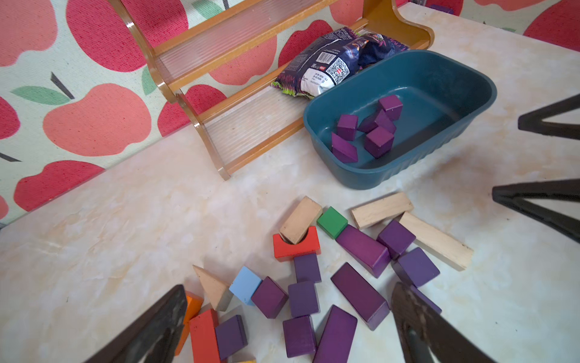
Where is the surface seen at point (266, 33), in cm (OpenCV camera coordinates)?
(-2.7, -18.4, 27.7)

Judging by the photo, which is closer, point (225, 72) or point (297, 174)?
point (297, 174)

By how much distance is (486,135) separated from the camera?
30.3 cm

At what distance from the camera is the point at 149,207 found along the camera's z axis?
37.1 centimetres

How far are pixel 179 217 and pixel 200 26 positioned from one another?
0.305 metres

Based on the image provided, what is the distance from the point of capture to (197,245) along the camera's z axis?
0.314 meters

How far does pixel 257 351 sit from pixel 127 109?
0.491 m

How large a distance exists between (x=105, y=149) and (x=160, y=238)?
0.943 ft

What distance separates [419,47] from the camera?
0.394 m

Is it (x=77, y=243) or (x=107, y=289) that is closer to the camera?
(x=107, y=289)

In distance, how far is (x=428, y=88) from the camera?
1.135ft

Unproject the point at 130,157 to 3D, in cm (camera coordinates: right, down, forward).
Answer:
(-35.2, -4.1, 45.9)

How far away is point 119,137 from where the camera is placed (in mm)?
461

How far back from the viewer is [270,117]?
42.7cm

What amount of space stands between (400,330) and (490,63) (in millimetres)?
504

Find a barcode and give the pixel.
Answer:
(325, 57)

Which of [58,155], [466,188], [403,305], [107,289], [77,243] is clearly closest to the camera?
[403,305]

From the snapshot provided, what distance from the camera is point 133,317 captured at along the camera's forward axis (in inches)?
10.92
